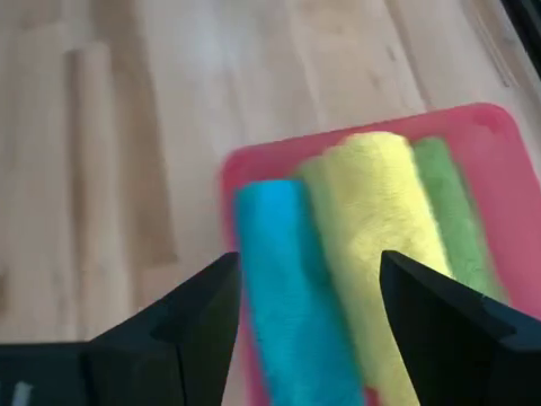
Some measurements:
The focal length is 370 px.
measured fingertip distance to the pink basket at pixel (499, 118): 25.0 cm
